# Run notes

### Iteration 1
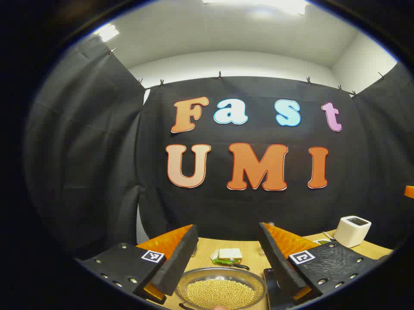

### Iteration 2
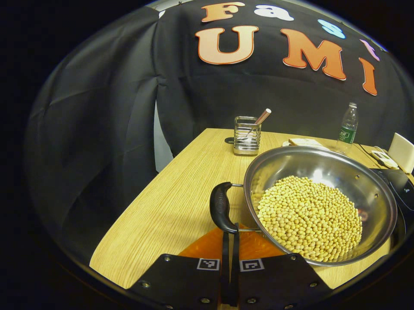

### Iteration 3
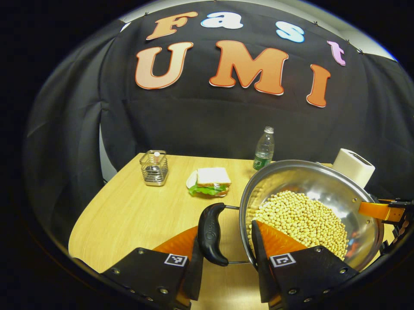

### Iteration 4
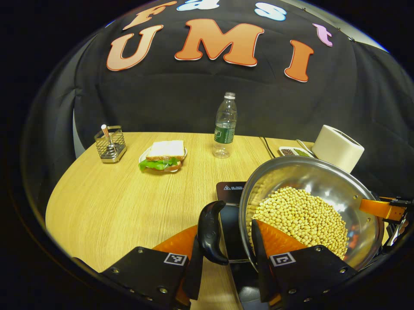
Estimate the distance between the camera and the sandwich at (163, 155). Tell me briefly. Roughly 14.5 inches from the viewpoint.
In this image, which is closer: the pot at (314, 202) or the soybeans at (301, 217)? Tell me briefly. The soybeans are closer.
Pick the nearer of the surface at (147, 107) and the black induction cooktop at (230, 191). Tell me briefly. The black induction cooktop at (230, 191) is nearer.
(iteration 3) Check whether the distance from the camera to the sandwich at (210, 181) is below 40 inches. Yep.
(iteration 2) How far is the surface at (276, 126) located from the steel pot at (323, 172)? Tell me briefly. It's about 17.8 inches.
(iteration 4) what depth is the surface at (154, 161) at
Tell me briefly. Somewhere near 14.3 inches.
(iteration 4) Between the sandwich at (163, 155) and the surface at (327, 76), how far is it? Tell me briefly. Just about 35.4 inches.
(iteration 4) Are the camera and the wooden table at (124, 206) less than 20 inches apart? Yep.
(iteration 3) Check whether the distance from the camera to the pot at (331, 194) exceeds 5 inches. Yep.
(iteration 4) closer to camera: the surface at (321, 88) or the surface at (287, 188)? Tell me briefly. The surface at (287, 188) is closest.
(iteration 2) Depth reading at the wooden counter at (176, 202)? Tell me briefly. Close to 9.1 inches.
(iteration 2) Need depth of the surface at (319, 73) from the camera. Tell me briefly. It's roughly 14.3 inches from the lens.
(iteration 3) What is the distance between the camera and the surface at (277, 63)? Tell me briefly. Depth: 17.7 inches.
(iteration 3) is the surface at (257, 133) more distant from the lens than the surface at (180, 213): Yep.
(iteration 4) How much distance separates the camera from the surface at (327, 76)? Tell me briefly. Maybe 15.9 inches.
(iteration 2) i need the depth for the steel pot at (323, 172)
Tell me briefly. Around 8.9 inches.
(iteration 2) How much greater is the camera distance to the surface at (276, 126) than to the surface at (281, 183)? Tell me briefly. The surface at (276, 126) is farther by 15.1 inches.
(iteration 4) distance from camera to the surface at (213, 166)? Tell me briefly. It's 15.5 inches away.
